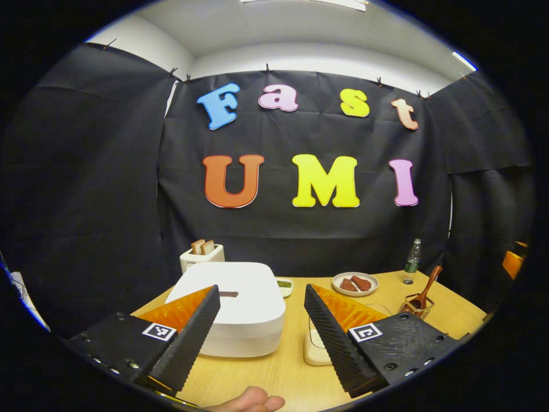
Distance of the white rice cooker at <247, 320> from the lens? Use a full sentence. Measured from the camera, the white rice cooker at <247, 320> is 221 millimeters away.
Would you say the toaster at <201, 256> is behind pixel <310, 146>, depth-wise, from the camera's view? no
i need the depth for the small dish at <284, 285>
Use a full sentence. The distance between the lens and the small dish at <284, 285> is 681 millimeters.
depth of the bottle at <413, 261>
Use a full sentence. The z-distance from the camera to the bottle at <413, 261> is 566 millimeters.
400 millimeters — is pixel <210, 113> closer than that to the camera? no
Compute the depth of pixel <183, 242> in camera coordinates. Use a full sentence. Pixel <183, 242> has a depth from the camera of 894 millimeters.
What's the range from the camera to pixel <154, 195>? Use a full sentence. The estimated depth of pixel <154, 195> from the camera is 836 millimeters.
